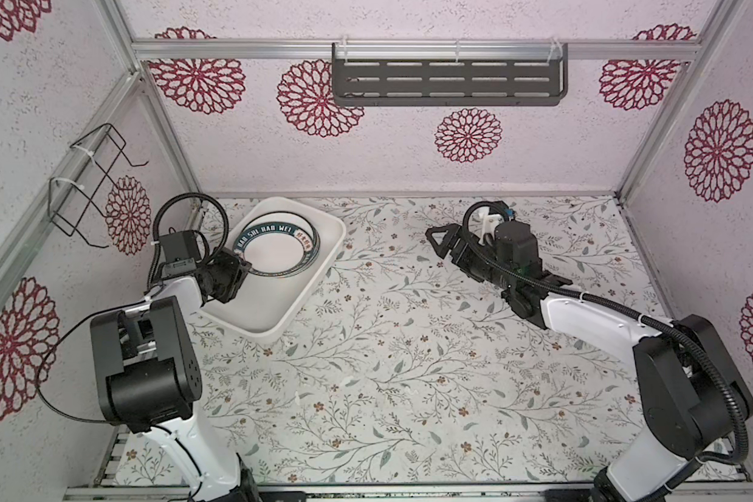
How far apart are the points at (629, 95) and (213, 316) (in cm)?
106.4
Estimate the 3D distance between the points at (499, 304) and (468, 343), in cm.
12.6
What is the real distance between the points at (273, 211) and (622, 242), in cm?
88.1
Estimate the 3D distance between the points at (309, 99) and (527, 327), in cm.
72.1
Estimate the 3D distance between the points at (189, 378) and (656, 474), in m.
0.581
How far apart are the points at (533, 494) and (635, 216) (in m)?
0.822
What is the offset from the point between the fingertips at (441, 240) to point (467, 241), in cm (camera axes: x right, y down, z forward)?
3.3, 0.2, -10.6
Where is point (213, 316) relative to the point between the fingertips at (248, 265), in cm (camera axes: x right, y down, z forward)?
-4.7, 10.1, -7.5
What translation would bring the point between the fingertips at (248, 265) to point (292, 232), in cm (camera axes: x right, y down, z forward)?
7.7, -7.3, 9.2
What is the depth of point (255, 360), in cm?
93.8
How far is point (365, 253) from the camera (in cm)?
112.6
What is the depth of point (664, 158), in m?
1.135
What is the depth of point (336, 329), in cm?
98.8
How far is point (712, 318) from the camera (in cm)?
96.2
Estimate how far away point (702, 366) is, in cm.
51.7
